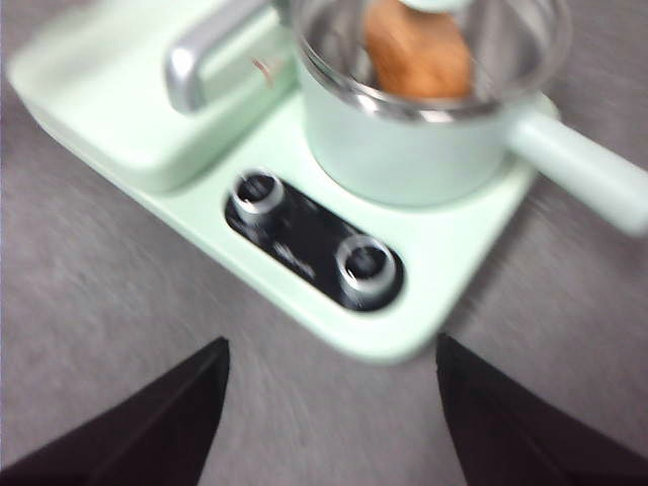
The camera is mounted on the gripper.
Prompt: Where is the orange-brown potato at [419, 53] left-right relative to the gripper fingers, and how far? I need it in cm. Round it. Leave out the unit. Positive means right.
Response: 5

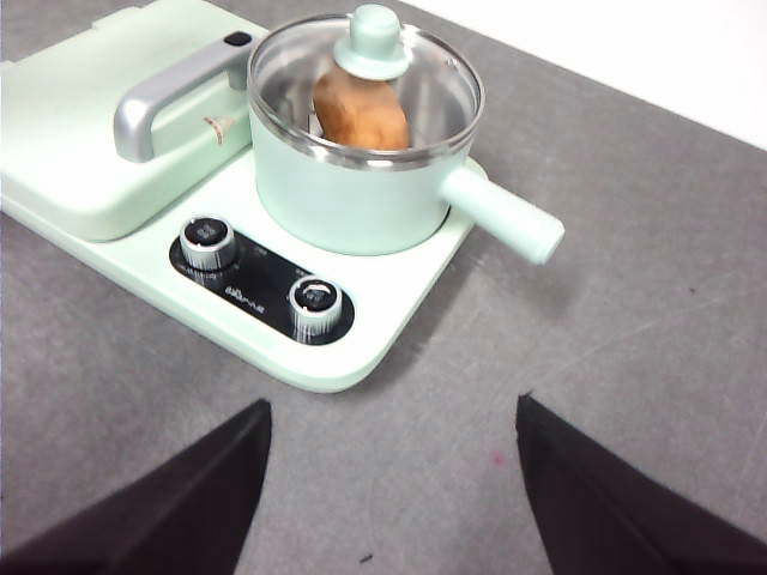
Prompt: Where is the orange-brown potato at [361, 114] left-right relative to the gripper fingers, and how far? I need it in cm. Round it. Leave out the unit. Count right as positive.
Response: -2

